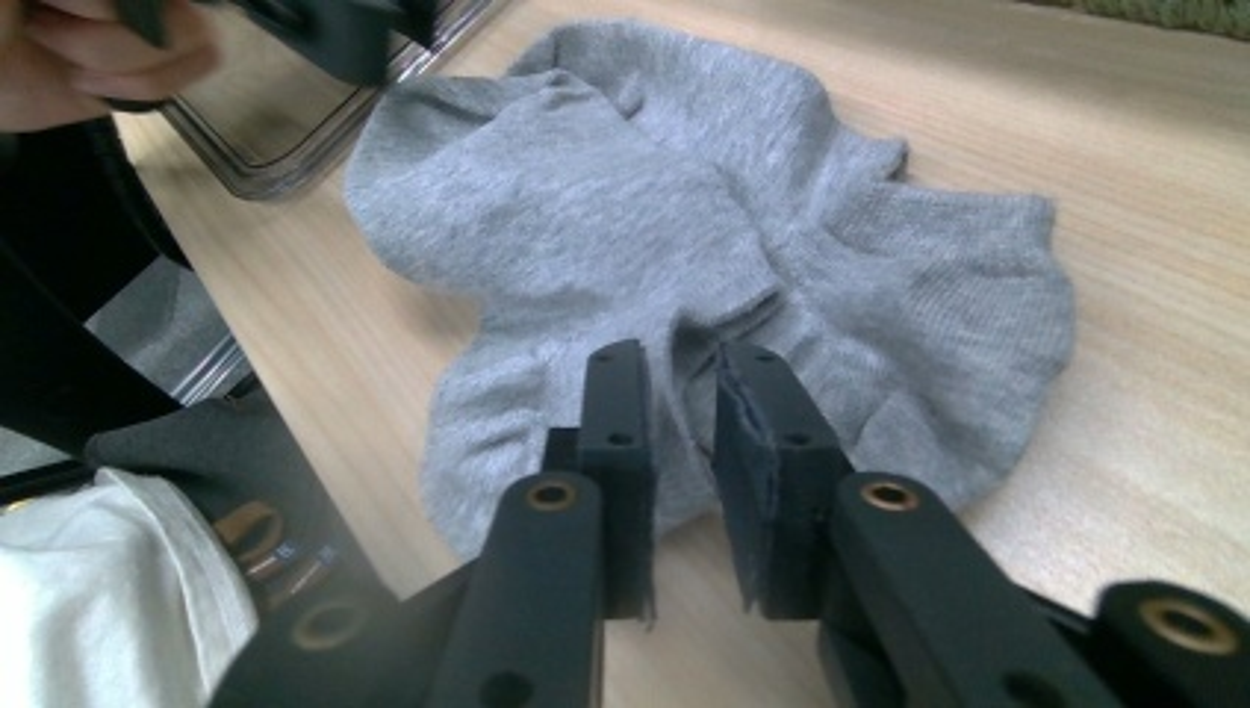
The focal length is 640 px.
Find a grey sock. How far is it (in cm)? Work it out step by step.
Location: (635, 190)
Edge pixels: (471, 294), (1049, 232)
Apparent size = √((1049 - 471)² + (294 - 232)²) = 581 px
Physical size ≈ 11.0 cm
Depth = focal length × physical size / apparent size = 640 × 11.0 / 581 = 12.1 cm
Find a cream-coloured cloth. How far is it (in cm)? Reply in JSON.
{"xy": [128, 612], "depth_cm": 18.8}
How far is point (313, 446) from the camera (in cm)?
17.0
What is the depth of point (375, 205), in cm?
14.5
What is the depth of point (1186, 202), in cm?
11.8
